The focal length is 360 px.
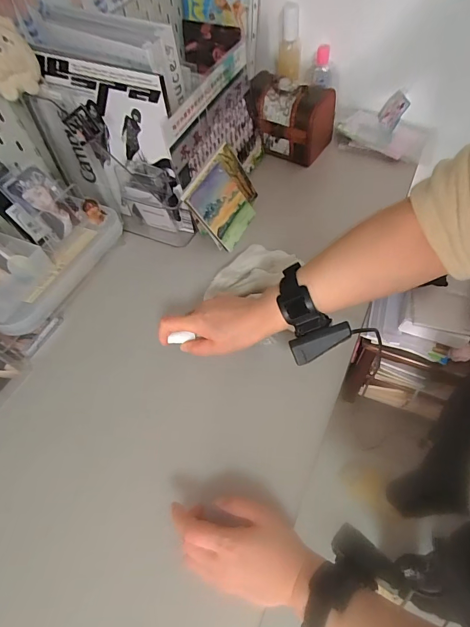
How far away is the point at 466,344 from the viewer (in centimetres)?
76.3

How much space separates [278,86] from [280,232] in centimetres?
23.7

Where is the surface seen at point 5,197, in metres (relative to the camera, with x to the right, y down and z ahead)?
(-0.271, -0.133, 0.495)

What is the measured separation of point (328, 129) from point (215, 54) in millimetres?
273

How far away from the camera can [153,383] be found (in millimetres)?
499

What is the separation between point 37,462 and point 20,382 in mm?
103

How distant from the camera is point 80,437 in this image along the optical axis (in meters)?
0.460

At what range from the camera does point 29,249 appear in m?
0.504

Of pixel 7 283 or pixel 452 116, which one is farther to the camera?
pixel 452 116

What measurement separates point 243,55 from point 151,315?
41.8 centimetres

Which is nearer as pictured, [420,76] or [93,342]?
[93,342]

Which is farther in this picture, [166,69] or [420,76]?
[420,76]

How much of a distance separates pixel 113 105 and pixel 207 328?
0.312 m

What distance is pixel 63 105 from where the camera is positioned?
0.506m

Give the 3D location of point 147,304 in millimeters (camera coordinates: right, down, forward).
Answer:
(-124, -7, 561)

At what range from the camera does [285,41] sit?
706 millimetres

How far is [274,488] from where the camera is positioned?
1.224ft

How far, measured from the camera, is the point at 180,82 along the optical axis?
533 mm

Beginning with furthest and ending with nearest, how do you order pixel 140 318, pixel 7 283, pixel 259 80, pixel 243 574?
pixel 259 80
pixel 140 318
pixel 7 283
pixel 243 574

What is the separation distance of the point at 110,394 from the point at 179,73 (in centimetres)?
43.4

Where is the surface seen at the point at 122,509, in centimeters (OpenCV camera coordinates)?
(-13.1, 23.9, 42.6)

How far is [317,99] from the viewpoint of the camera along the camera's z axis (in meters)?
0.632

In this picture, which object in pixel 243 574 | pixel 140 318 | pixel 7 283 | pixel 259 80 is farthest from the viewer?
pixel 259 80
